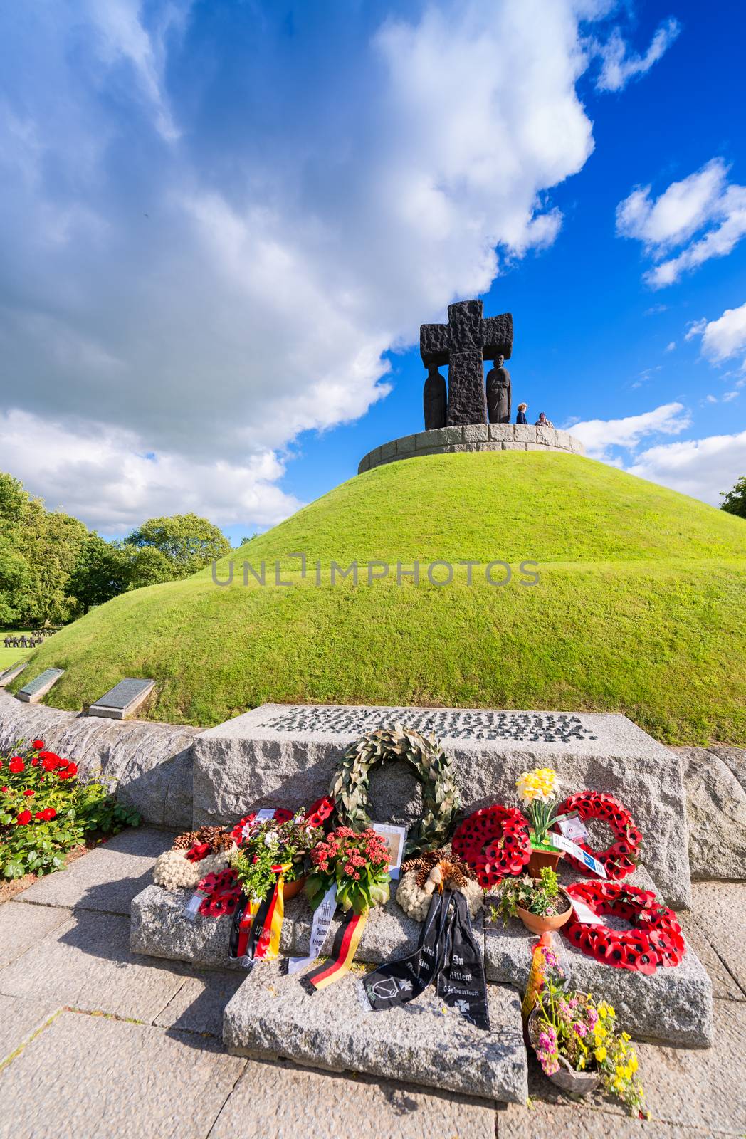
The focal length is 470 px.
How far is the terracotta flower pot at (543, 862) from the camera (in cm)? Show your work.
Edges: (528, 874), (564, 851)
Real size ~ 37.2 cm
Apparent size = sqrt((564 - 528)**2 + (874 - 851)**2) = 43 px
Depth = focal length * real size / apparent size = 470 * 37.2 / 43 = 406.6 cm
